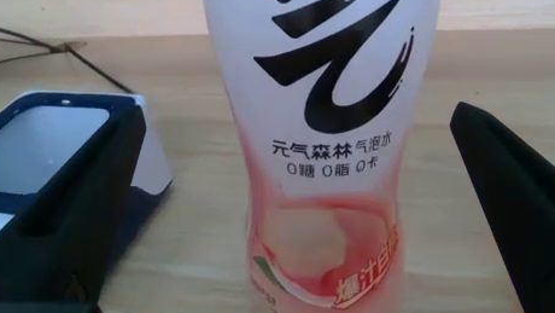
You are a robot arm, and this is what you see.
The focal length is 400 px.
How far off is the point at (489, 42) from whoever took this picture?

34.5 cm.

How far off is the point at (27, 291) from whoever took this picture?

6.3 cm.

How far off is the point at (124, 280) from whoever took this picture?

19.6 cm.

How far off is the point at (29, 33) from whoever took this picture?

52.4 cm.

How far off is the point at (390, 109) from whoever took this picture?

10.2 cm.

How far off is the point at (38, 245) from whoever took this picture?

7.1 cm.

